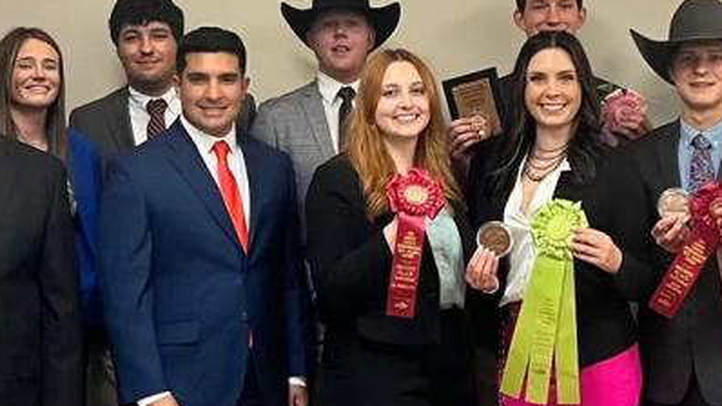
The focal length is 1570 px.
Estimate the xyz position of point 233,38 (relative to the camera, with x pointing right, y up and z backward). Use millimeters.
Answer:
(-288, 372, -3660)

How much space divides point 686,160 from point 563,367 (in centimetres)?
57

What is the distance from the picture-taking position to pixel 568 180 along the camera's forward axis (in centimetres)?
352

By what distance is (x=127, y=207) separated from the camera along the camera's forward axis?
3.60m

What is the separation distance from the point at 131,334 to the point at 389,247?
0.61 metres

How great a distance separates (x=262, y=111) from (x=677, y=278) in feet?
4.57

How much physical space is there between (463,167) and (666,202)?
1.99 ft

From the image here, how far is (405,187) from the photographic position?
3433 millimetres

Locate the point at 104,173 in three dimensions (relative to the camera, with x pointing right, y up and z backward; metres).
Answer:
(-0.64, 0.07, -4.03)

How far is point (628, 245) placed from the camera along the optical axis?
3.53 m

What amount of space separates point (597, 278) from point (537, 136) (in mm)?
360

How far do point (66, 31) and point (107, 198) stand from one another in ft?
4.38

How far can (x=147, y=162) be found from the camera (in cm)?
365

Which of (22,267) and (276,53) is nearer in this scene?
(22,267)

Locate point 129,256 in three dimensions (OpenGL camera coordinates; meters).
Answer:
(-0.51, -0.12, -3.58)

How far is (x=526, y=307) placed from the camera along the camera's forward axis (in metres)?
3.42

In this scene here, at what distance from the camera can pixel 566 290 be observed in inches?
134

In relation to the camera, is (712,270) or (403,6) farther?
(403,6)

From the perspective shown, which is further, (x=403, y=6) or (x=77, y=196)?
(x=403, y=6)

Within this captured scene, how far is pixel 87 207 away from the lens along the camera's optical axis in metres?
3.95

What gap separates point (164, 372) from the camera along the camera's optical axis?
3597 millimetres
